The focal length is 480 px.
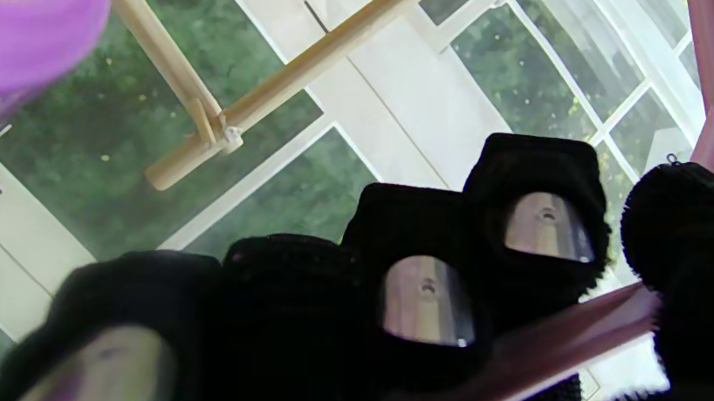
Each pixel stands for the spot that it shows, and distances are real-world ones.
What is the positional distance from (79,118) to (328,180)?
20.4 cm

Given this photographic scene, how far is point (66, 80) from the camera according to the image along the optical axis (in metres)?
0.364

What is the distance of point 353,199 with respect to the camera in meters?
0.444

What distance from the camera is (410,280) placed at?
8.9cm

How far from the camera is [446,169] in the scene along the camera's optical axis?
1.520 feet

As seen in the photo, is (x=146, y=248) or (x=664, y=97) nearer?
(x=146, y=248)

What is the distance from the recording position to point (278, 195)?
0.427 m

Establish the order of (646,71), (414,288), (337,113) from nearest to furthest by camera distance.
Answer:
(414,288)
(337,113)
(646,71)

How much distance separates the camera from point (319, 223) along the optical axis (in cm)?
43.9

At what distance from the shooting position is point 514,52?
477mm

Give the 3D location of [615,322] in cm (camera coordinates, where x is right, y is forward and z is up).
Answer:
(5.6, 10.2, -2.6)

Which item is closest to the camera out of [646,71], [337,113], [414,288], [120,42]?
[414,288]

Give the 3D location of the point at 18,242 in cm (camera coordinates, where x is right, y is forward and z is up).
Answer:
(-26.0, 37.9, -3.2)

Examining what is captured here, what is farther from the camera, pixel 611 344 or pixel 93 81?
pixel 93 81

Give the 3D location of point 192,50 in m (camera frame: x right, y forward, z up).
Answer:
(-0.138, 0.398, 0.127)

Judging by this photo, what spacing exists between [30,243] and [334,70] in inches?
11.13

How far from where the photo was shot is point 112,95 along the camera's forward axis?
375mm

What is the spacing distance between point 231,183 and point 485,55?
277mm

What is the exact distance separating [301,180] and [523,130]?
9.13 inches

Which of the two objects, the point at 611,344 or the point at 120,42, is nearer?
the point at 611,344

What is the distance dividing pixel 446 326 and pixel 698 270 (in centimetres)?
4.7

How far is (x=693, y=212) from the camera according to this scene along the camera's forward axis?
0.314 ft

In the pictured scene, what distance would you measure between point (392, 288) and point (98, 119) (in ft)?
1.192
